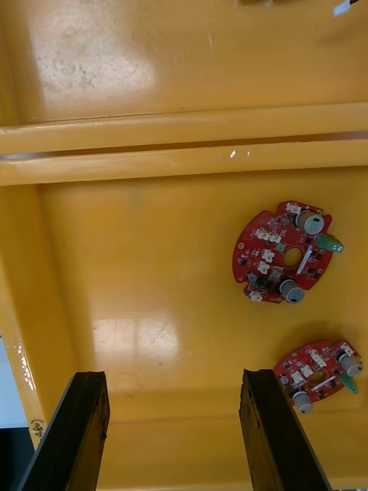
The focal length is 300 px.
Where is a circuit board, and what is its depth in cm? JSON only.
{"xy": [260, 253], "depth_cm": 24.9}
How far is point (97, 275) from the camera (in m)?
0.270
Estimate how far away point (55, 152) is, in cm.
17.9
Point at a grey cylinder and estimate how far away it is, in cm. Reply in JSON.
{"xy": [310, 222], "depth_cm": 22.8}
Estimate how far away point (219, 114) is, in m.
0.169
